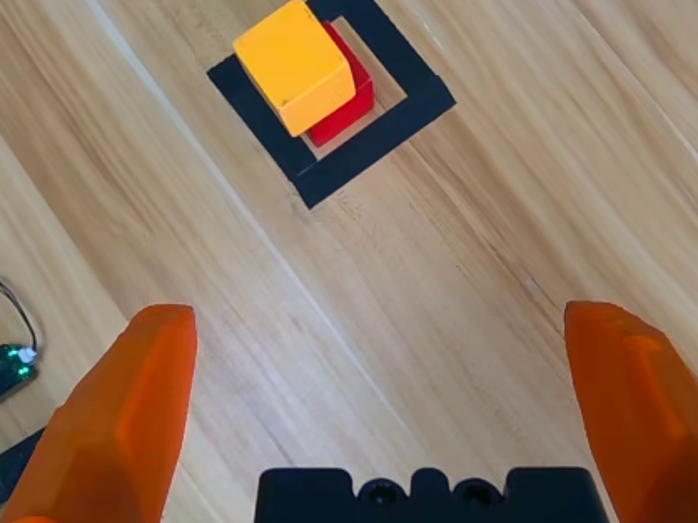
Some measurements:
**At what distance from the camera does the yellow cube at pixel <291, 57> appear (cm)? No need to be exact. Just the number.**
29

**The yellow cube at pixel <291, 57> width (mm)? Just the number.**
39

